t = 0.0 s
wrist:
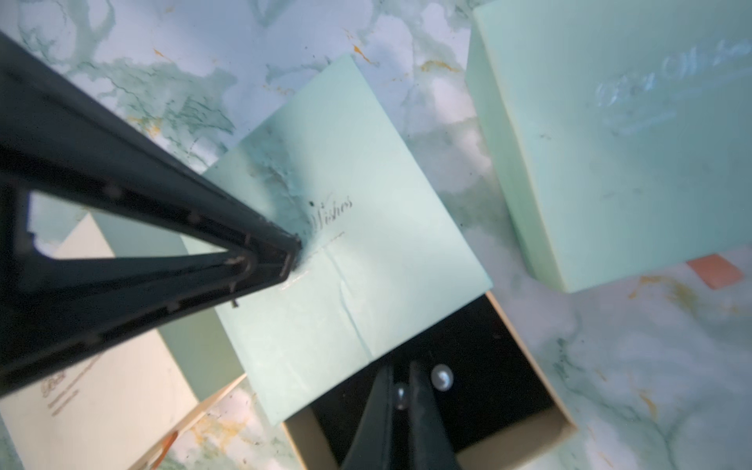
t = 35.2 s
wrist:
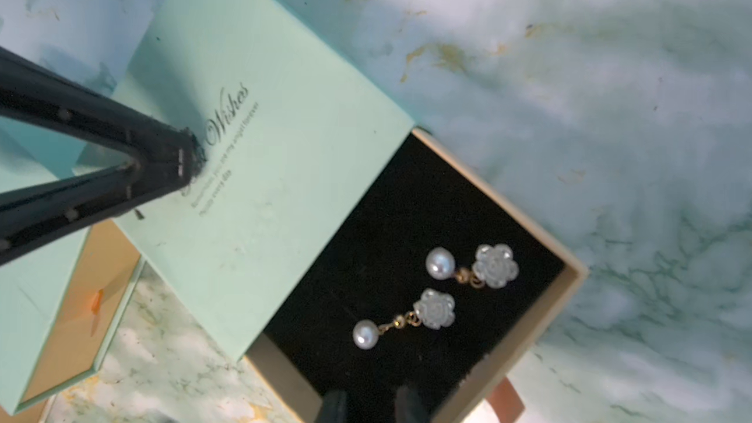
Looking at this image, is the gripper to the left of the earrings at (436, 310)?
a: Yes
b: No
a
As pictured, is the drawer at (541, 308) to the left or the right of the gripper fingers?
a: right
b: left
a
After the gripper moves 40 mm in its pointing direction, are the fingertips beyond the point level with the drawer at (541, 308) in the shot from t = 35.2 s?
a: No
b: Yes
b
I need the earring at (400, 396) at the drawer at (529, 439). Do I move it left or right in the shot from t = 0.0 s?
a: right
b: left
a
